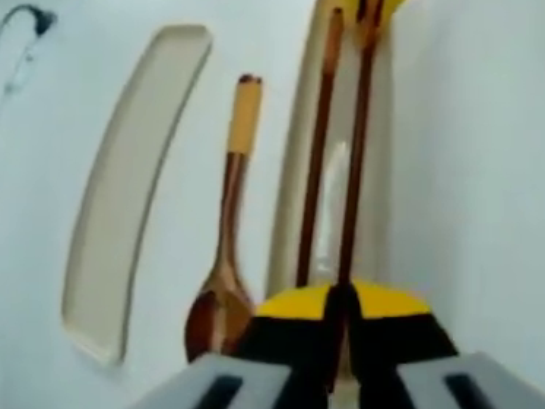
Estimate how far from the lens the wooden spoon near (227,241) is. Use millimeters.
Around 157 millimetres
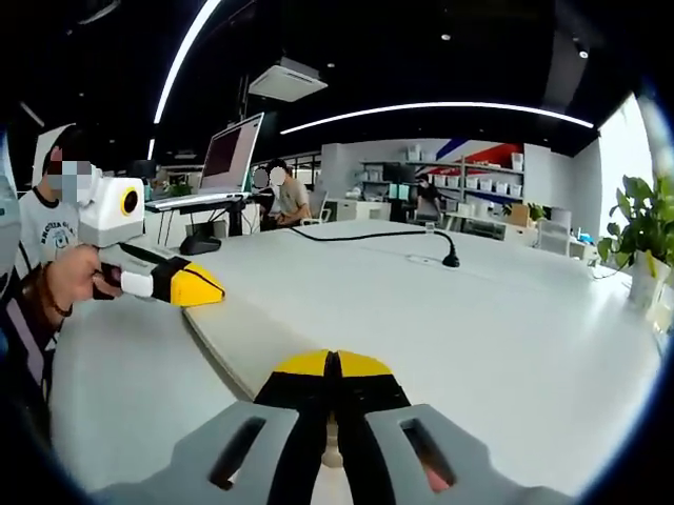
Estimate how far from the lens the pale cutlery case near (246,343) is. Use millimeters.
Around 148 millimetres
